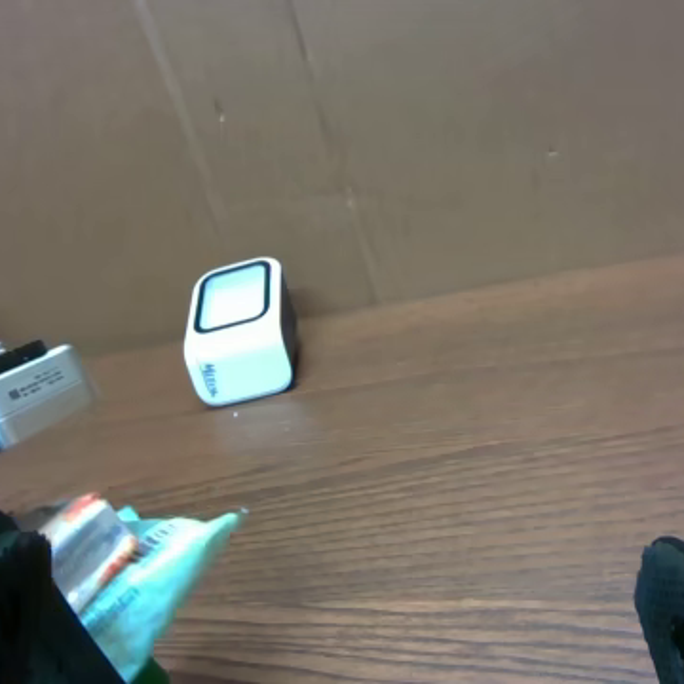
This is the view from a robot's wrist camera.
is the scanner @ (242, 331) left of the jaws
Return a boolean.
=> true
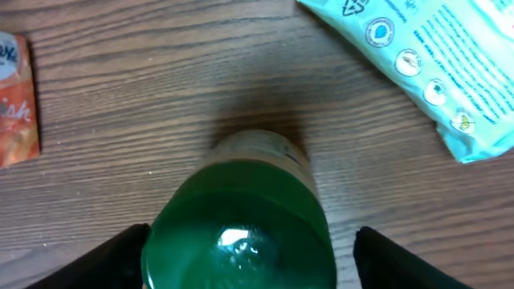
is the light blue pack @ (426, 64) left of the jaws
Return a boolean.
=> false
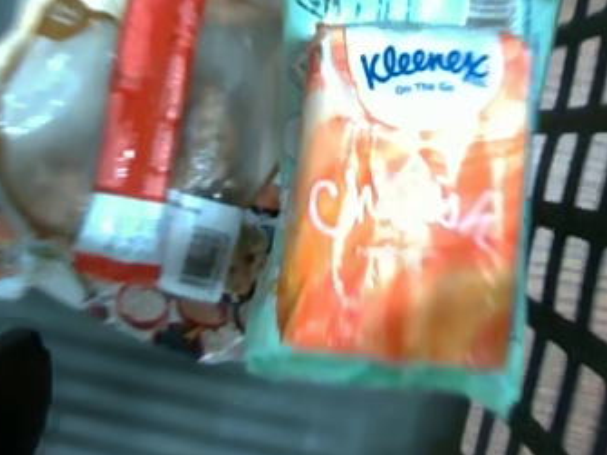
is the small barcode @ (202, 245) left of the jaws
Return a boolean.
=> true
